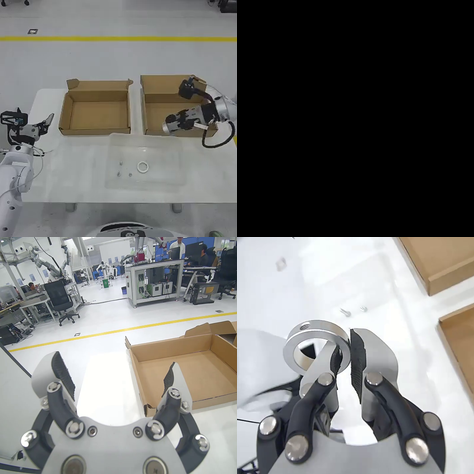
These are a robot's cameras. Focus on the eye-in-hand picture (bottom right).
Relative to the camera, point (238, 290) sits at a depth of 198 cm.
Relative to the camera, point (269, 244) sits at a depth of 179 cm.
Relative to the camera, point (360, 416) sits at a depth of 38 cm.
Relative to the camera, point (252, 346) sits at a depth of 41 cm.
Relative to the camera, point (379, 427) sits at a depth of 9 cm.
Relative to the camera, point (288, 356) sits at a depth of 13 cm.
